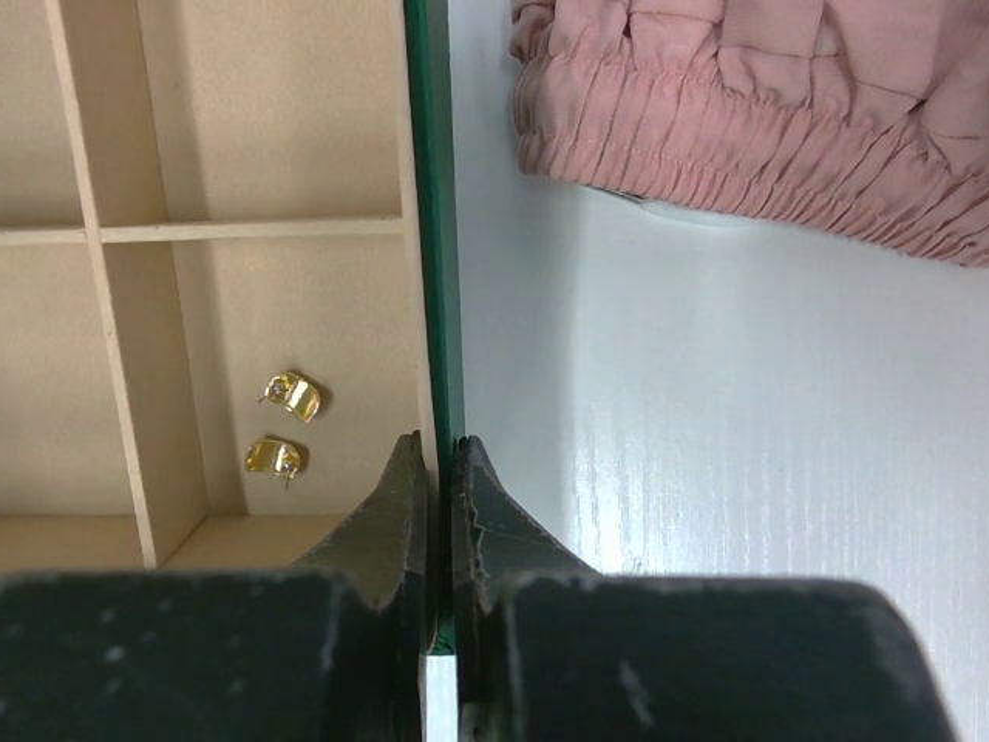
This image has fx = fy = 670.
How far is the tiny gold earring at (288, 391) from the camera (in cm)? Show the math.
Actual span ~ 1.5 cm
Edges: (267, 382), (319, 406)
Span in pixels = sqrt((319 - 267)**2 + (406 - 382)**2) = 57 px
Distance = focal length * actual span / span in pixels = 670 * 1.5 / 57 = 17.6 cm
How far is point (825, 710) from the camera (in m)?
0.03
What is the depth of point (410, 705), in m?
0.06
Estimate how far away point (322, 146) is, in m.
0.15
